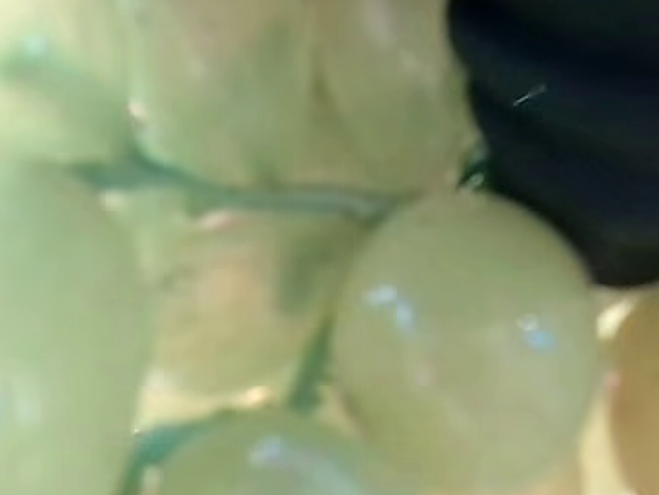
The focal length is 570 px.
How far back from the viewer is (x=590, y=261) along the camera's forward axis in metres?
0.068

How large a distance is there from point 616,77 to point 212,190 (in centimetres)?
4.5

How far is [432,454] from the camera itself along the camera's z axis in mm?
64

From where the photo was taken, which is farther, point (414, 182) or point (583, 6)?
point (414, 182)

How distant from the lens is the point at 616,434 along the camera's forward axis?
0.236ft

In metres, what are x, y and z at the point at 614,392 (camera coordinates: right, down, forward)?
(0.035, 0.018, 0.072)

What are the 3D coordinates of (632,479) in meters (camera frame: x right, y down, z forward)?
(0.035, 0.027, 0.068)

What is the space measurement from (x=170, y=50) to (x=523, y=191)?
44 mm

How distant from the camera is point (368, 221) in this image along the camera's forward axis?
7.8 cm

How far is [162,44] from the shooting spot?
0.065 meters

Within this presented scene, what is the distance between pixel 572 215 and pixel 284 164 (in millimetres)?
34

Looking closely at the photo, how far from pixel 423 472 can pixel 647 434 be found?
1.06 inches

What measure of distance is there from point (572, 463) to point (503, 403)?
1.4 cm

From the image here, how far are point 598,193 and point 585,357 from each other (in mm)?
18

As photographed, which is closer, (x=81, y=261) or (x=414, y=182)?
(x=81, y=261)

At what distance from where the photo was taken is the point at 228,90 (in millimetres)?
67

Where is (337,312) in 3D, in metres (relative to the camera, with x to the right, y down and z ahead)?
(0.001, 0.008, 0.071)

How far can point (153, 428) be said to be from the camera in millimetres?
59

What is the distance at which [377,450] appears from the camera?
67 millimetres

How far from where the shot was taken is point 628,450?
71mm
